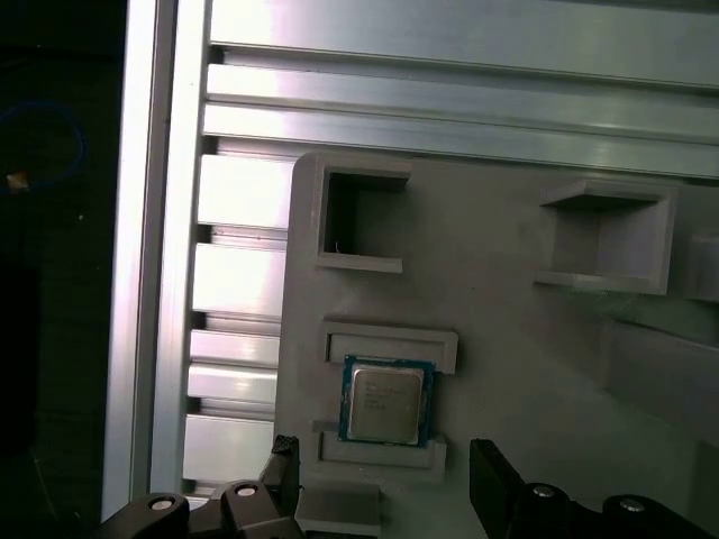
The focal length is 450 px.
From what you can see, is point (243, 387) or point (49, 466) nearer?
point (243, 387)

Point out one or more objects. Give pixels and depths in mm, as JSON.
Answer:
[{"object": "cpu", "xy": [384, 400], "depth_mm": 183}]

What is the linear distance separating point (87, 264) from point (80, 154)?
26.2 centimetres

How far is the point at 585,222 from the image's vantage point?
19.1cm

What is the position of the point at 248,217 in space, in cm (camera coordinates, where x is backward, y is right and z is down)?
(-20.0, -5.0, -2.6)

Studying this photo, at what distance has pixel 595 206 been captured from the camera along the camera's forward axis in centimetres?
17.7

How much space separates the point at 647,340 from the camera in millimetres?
169

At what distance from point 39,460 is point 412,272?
4.231 feet

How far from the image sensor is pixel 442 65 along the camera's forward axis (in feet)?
0.644

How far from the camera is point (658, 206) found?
15.6 cm

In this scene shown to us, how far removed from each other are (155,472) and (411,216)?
0.554 feet

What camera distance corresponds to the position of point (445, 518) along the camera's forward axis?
201 mm

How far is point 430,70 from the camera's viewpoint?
19.7 centimetres

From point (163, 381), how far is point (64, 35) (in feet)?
3.874

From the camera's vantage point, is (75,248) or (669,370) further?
(75,248)

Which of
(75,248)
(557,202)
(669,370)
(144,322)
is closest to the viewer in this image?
(669,370)

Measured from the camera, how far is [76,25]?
1.021 meters

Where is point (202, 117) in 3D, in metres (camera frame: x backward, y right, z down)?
(-0.199, -0.071, -0.071)
